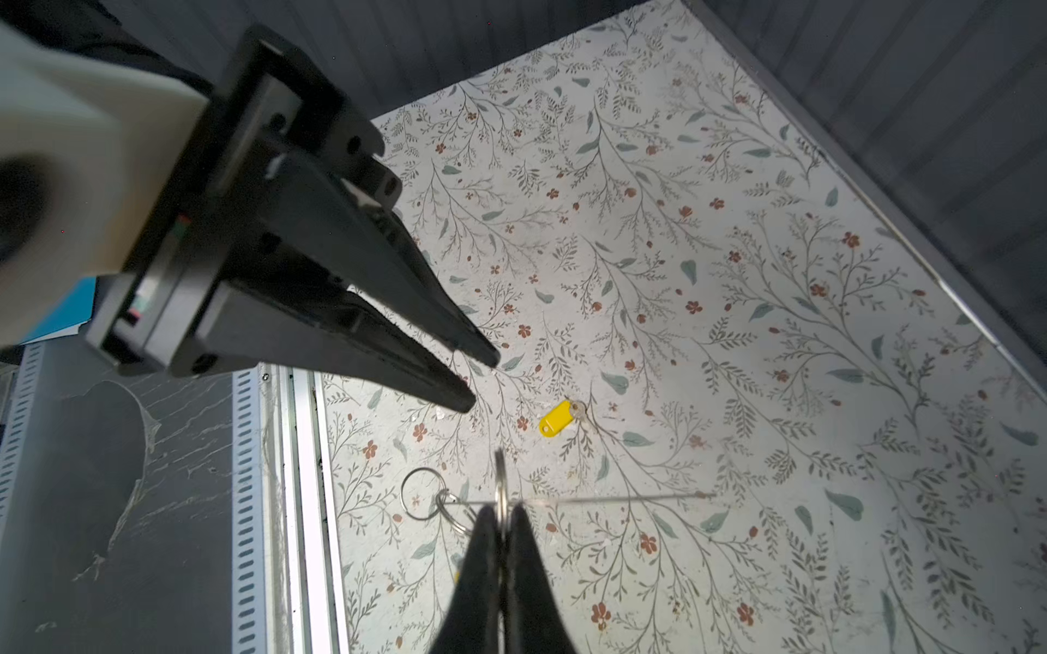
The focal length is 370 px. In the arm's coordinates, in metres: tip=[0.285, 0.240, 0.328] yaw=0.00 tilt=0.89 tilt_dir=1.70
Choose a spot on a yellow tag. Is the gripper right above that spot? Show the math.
Yellow tag: at (558, 418)
Spot straight below the gripper: (500, 527)
Gap right in the picture ≈ 0.013 m
Gap up in the picture ≈ 0.078 m
Picture right, in the arm's axes = (cos(yaw), sin(yaw)) = (cos(0.00), sin(0.00)) = (1.000, 0.000)
Picture up, in the arm's axes = (-sin(yaw), cos(yaw)) = (0.000, 1.000)
Move = gap right × picture right + gap up × picture up = 0.013 × (1.000, 0.000) + 0.078 × (0.000, 1.000) = (0.013, 0.078) m
New position = tip + move = (0.285, 0.240) + (0.013, 0.078) = (0.298, 0.318) m
Length of the move = √(0.013² + 0.078²) = 0.079 m
Lined up (within 0.02 m)? 0.079 ≥ 0.02, so no
